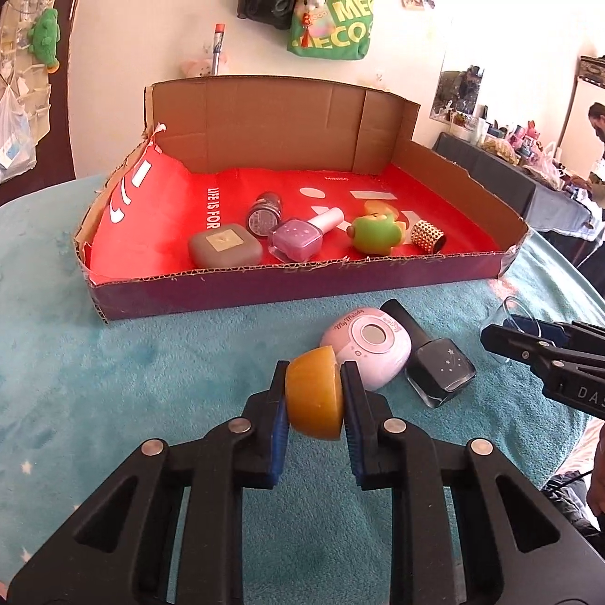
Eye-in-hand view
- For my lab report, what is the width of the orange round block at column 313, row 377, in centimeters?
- 1.9 cm
